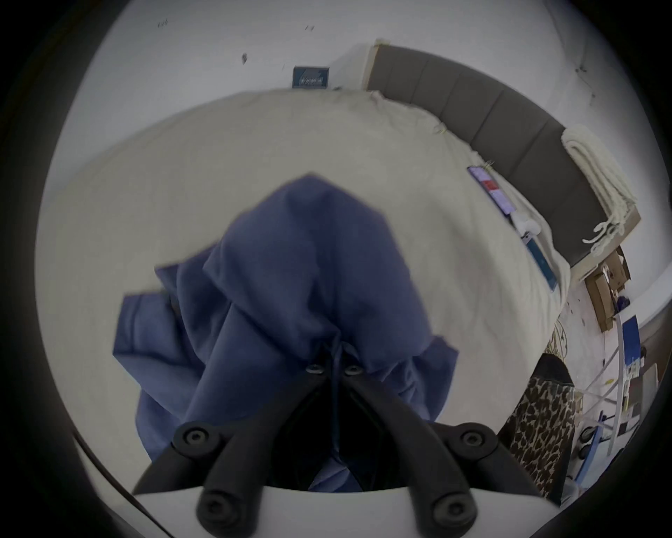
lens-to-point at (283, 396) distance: 6.7 centimeters
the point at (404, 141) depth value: 39.1 centimeters
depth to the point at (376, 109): 50.2 centimeters
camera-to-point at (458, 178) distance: 35.7 centimeters
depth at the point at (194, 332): 13.2 centimeters
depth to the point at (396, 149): 35.8 centimeters
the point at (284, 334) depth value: 10.8 centimeters
